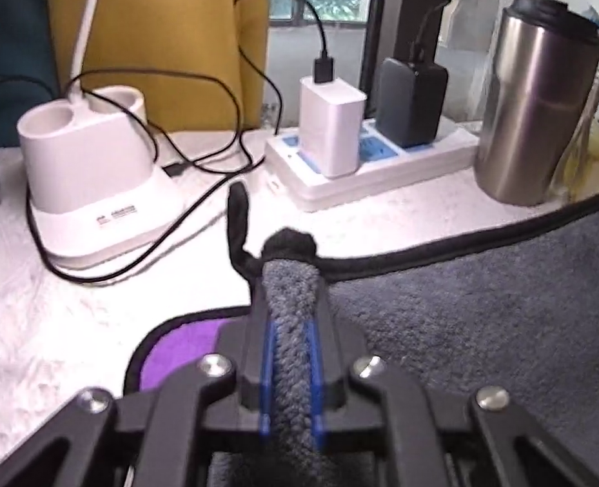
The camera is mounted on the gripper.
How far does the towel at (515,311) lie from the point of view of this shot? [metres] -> 0.135 metres
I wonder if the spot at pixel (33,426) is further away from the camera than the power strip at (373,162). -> No
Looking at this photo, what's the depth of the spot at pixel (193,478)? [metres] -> 0.056 metres
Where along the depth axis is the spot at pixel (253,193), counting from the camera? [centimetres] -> 28.4 centimetres
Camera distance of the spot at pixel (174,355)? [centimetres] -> 17.7 centimetres
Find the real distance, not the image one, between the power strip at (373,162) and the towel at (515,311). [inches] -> 6.8 inches
